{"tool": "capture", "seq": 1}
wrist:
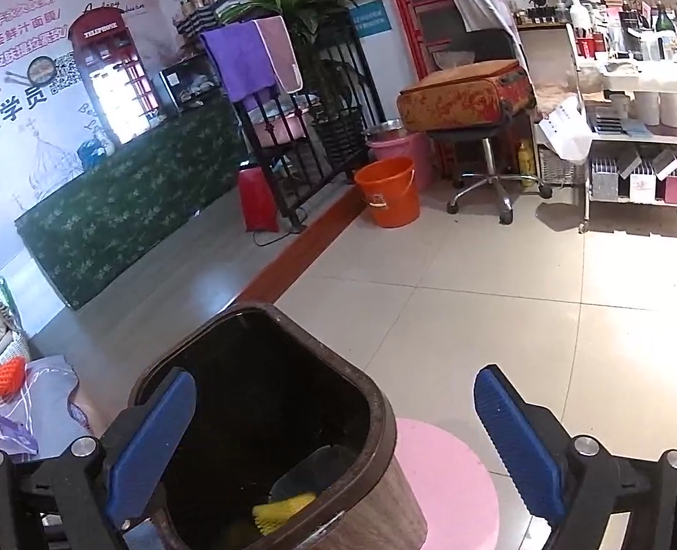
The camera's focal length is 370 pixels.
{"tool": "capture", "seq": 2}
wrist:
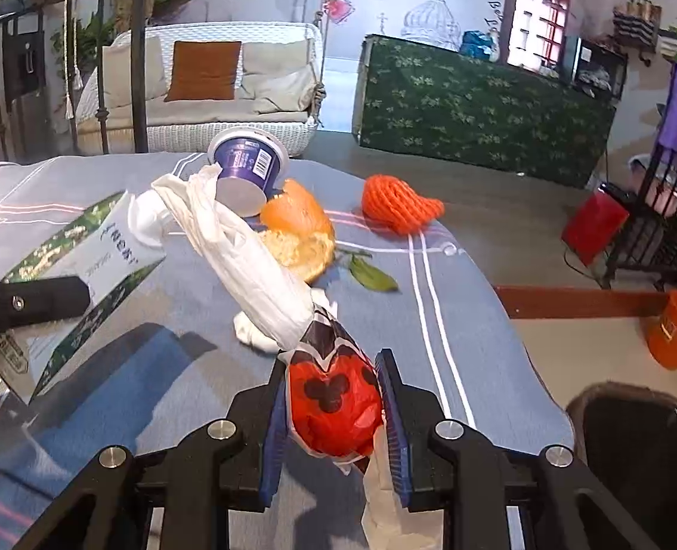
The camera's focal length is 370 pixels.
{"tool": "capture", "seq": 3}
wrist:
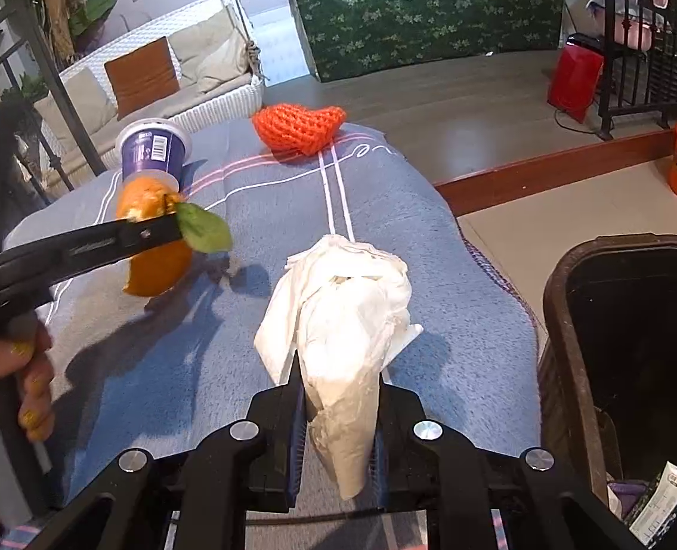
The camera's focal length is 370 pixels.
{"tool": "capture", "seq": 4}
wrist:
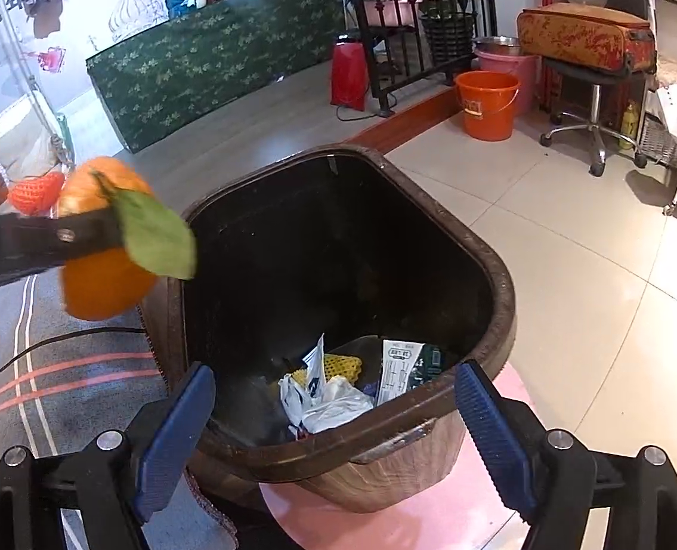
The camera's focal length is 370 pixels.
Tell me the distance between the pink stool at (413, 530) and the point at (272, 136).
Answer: Around 1.58 m.
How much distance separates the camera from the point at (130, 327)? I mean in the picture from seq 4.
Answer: It's roughly 0.23 m from the lens.
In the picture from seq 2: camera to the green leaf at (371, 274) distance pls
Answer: Somewhere near 0.33 m.
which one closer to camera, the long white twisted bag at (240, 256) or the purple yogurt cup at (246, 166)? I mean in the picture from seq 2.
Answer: The long white twisted bag is in front.
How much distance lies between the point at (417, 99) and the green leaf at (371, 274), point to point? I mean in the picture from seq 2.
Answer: Approximately 2.05 m.
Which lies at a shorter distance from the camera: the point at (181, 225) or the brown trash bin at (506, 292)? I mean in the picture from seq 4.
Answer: The point at (181, 225) sits closer.
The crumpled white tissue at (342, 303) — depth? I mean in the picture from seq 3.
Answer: That's 0.12 m.
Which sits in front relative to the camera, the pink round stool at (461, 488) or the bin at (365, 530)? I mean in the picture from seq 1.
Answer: The closer one is the bin.
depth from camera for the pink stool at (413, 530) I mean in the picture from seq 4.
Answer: Approximately 0.34 m.
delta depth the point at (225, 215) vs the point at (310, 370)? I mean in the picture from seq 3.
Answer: The gap is 0.21 m.
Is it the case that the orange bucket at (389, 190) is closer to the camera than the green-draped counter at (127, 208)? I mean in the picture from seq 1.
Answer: yes
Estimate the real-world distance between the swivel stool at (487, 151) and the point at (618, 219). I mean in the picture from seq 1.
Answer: Looks like 0.64 m.
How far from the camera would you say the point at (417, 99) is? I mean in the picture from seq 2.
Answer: It's about 2.03 m away.
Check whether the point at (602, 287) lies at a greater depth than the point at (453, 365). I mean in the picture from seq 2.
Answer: yes
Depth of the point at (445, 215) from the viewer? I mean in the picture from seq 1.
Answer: 1.60 m from the camera.
